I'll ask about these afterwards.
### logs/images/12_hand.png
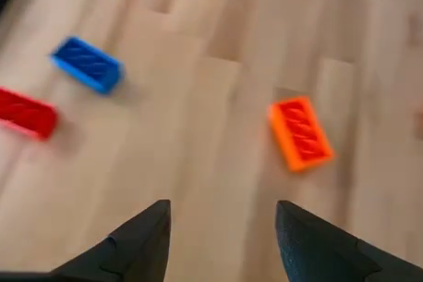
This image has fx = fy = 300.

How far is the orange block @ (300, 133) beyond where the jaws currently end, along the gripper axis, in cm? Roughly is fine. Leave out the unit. 17
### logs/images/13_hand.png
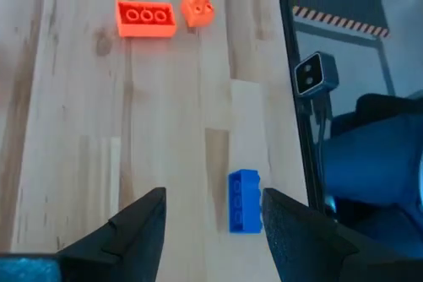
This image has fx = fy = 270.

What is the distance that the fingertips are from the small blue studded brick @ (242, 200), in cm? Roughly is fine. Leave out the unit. 18
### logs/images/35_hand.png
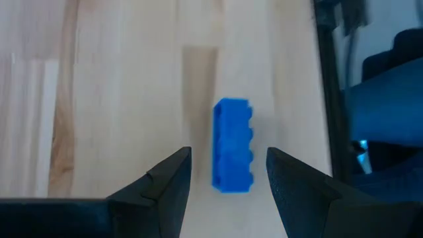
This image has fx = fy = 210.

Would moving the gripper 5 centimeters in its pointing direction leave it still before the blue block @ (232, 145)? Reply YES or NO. NO.
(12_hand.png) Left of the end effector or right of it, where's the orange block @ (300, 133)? right
